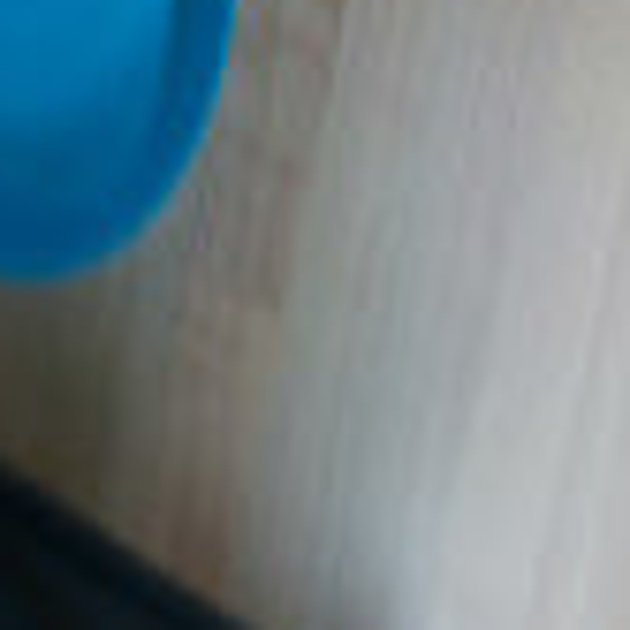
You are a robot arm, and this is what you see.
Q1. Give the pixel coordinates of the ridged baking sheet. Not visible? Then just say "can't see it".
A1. can't see it

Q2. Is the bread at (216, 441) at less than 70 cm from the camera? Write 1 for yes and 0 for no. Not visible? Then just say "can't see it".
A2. can't see it

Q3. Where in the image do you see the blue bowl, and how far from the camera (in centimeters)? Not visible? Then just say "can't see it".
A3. (26, 56), 29.4 cm

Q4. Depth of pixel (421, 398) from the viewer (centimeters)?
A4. 29.9

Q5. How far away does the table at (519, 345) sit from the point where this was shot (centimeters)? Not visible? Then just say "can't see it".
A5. 30.1

